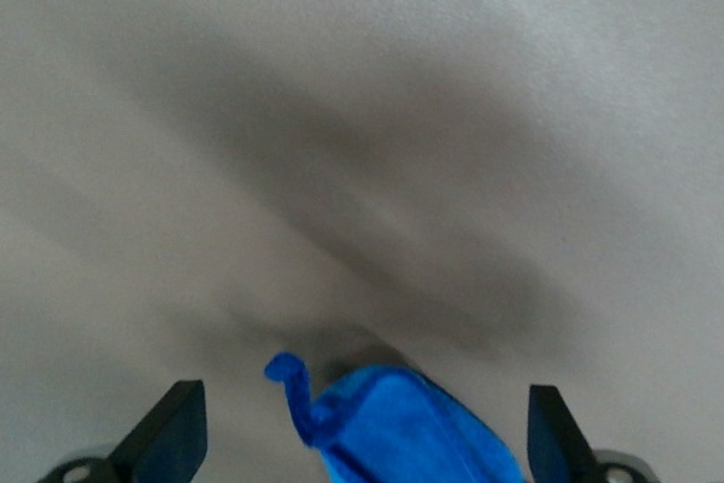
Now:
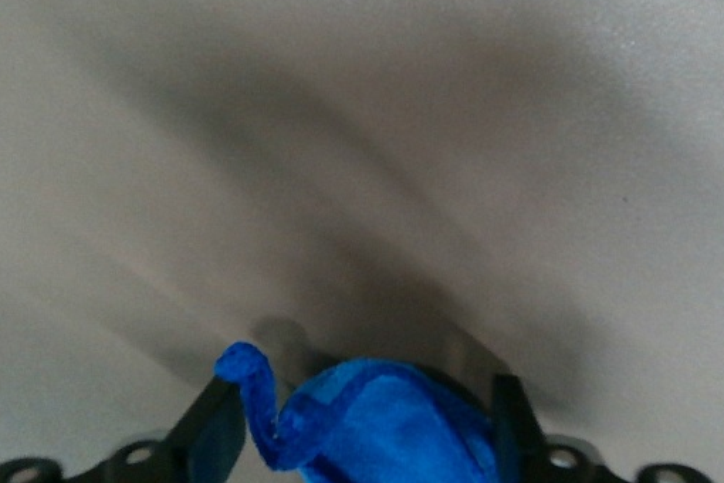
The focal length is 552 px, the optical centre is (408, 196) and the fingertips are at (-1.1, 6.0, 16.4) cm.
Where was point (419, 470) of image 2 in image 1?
[418, 456]
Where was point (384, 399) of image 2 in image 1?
[389, 398]
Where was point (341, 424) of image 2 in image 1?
[357, 416]
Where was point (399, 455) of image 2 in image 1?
[402, 443]
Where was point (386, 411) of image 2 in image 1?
[392, 407]
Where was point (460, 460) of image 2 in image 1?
[454, 451]
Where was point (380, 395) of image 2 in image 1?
[386, 394]
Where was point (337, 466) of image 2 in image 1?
[352, 454]
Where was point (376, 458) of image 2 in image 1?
[384, 446]
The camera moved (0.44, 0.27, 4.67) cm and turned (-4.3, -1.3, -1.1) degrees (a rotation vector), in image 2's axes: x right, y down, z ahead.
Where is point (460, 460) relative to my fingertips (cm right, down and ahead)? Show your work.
Same point in image 1: (454, 451)
Lens distortion: small
Without the rotation = (454, 451) rotated by (4.3, 1.3, 1.1) degrees = (461, 404)
Shift in y = 404 - 460 = -56 px
Pixels from centre = 404 - 196 = 208 px
Depth = (focal length · move down - pixels from centre · move ahead) / shift = (552 · 0.27 - 208 · 4.67) / (-56) = (149.04 - 971.36) / (-56) = -822.32 / (-56) = 14.7 cm
Right of the camera = (x - centre x) · depth / focal length = (460 - 408) · 14.7 / 552 = 1.4 cm
Down from the camera = (y - centre y) · depth / focal length = (460 - 196) · 14.7 / 552 = 7.0 cm
Offset = (right, down, depth) - fingertips = (1.4, 7.0, 14.7) - (-1.1, 6.0, 16.4) = (2.5, 1.0, -1.7) cm
Between the fingers? maybe
